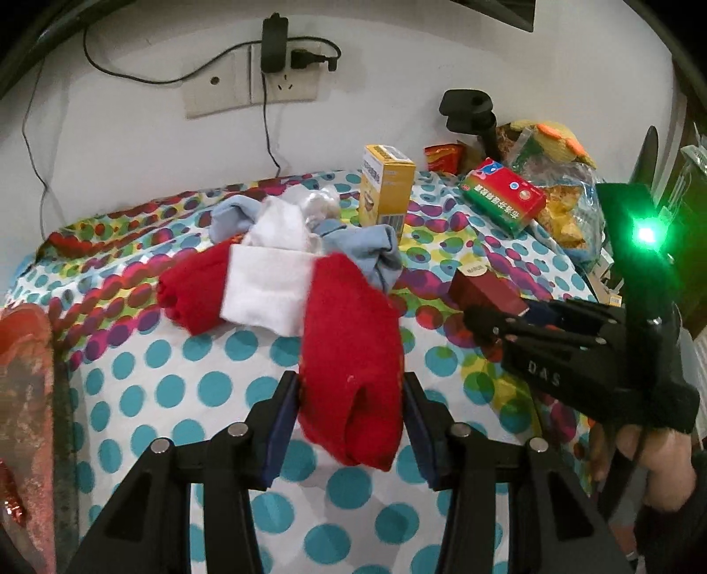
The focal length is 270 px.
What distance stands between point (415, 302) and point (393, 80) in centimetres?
32.2

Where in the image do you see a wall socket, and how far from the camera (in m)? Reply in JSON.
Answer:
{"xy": [300, 86], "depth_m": 0.255}

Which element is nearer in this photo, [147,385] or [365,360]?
[365,360]

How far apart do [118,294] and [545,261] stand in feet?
1.57

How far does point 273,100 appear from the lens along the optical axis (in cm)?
25.8

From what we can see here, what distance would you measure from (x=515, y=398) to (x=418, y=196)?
0.28 meters

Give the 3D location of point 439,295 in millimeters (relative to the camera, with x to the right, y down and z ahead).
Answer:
(77, -8, 220)

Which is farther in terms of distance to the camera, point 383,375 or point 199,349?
point 199,349

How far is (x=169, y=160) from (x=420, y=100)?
368mm

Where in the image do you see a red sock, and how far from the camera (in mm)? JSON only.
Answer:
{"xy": [354, 336], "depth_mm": 101}

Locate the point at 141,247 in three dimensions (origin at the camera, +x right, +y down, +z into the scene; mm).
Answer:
(-232, -64, 235)

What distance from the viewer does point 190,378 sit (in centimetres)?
15.4

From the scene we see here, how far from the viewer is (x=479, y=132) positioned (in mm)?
317

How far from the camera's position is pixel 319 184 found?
13.10 inches

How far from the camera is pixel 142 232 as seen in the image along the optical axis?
10.27 inches

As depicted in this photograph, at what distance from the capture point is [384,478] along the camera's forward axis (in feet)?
0.41

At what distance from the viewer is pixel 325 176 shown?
0.35 m

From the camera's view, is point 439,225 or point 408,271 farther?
point 439,225

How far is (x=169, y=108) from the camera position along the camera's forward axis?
211 millimetres
